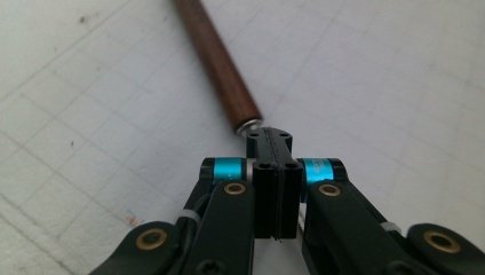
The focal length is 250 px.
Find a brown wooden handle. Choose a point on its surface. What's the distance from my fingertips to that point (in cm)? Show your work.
Where the fingertips would meet: pixel (263, 154), depth ≈ 11.4 cm
Brown wooden handle: pixel (215, 61), depth ≈ 13.7 cm
Forward = object depth − fingertip depth = 13.7 − 11.4 = 2.3 cm
Right of the fingertips ≈ -2.4 cm
Down from the fingertips ≈ -5.0 cm
Total distance = √(forward² + right² + down²) = √(2.3² + (-2.4)² + (-5.0)²) = 6.0 cm
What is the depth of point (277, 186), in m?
0.07
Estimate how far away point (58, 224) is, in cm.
10.8
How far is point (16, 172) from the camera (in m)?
0.12
